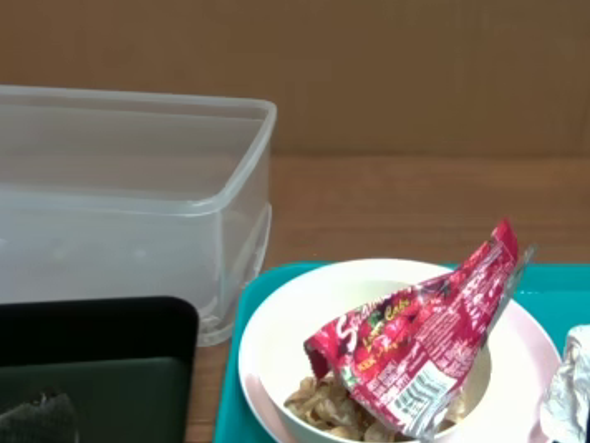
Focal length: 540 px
Is the brown cardboard wall near column 348, row 22 out past 30 cm from the camera? Answer in JSON.
Answer:
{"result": true}
Need to know the nearer one: point column 169, row 360 or point column 48, row 433. Answer in JSON.
Answer:
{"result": "point column 48, row 433"}
Work out how far point column 2, row 113 is from the camera's viewpoint. I need it in cm. Answer in JSON.
Answer:
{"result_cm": 48.0}
How far away from the viewer does point column 498, row 120 sit? I need it in cm. Answer in JSON.
Answer:
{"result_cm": 60.0}
Relative to point column 101, row 194, how far back does point column 431, row 148 sit? I need it in cm. Answer in JSON.
Answer:
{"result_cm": 9.7}
Estimate the distance from the camera to point column 145, row 238. I need it in cm. Answer in JSON.
Answer:
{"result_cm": 31.0}
